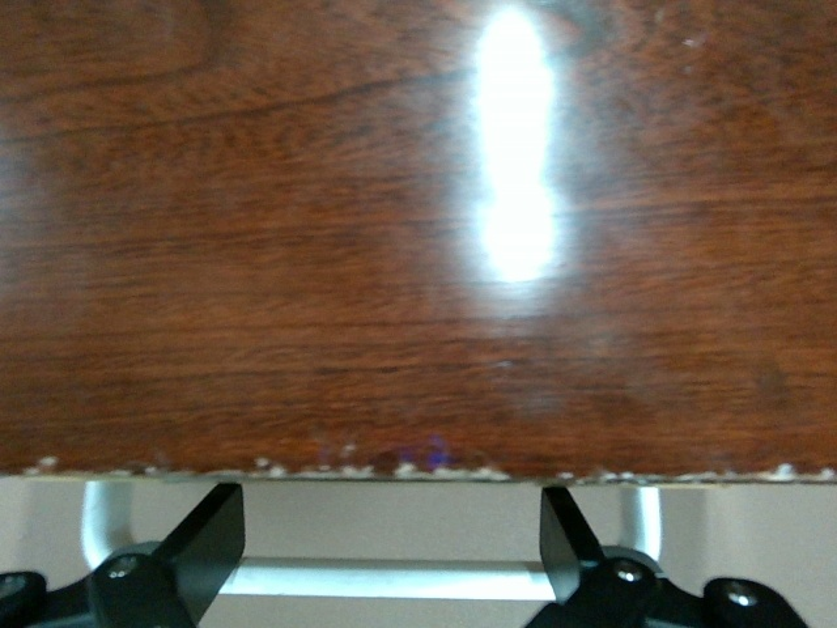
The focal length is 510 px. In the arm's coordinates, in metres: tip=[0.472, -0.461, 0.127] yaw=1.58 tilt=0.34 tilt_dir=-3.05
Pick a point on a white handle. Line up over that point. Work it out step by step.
White handle: at (392, 577)
Going straight down, the gripper lands at: (413, 483)
Error right in the picture ~ 0.002 m
Error up in the picture ~ -0.016 m
Picture right, in the arm's axes = (cos(yaw), sin(yaw)) = (cos(1.58), sin(1.58)) = (-0.009, 1.000)
Picture up, in the arm's axes = (-sin(yaw), cos(yaw)) = (-1.000, -0.009)
Move = error right * picture right + error up * picture up = 0.002 * (-0.009, 1.000) + (-0.016) * (-1.000, -0.009) = (0.016, 0.002) m
New position = tip + move = (0.472, -0.461) + (0.016, 0.002) = (0.488, -0.459) m
Distance to move = sqrt(0.016**2 + 0.002**2) = 0.016 m
Lined up before moving (within 0.02 m)? 0.016 < 0.02, so yes
